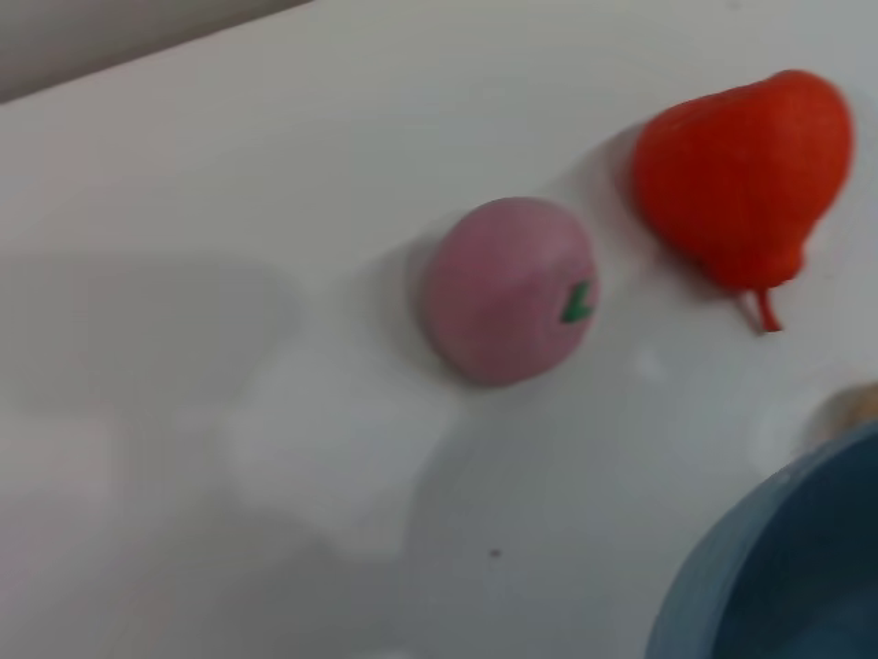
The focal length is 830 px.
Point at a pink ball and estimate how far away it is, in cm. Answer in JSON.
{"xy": [508, 288], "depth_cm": 27.0}
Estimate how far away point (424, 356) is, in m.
0.303
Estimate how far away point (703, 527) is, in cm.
30.8
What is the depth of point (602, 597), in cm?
28.7
